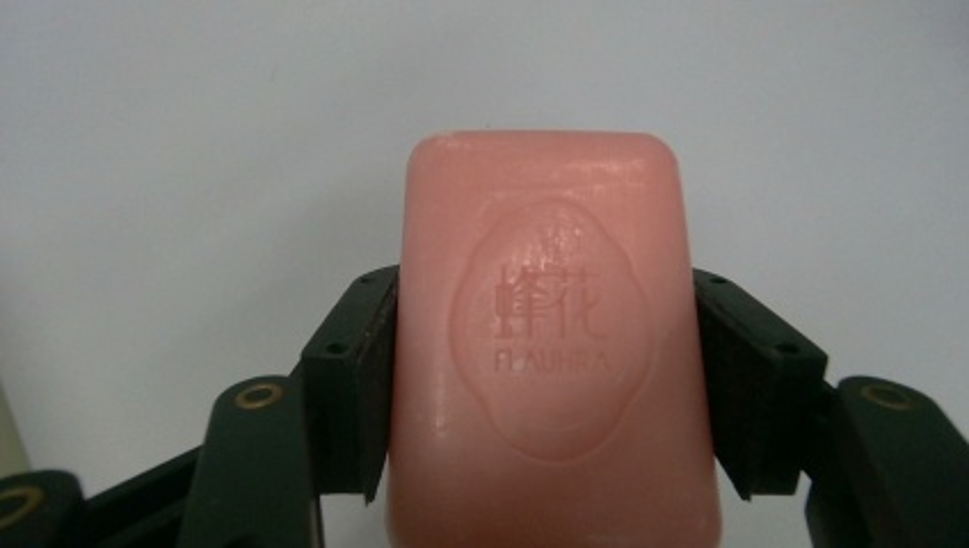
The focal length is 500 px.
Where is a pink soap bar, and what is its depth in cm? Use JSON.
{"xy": [554, 453], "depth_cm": 6.8}
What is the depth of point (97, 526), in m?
0.056
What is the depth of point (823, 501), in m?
0.065
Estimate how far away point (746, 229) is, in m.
0.161
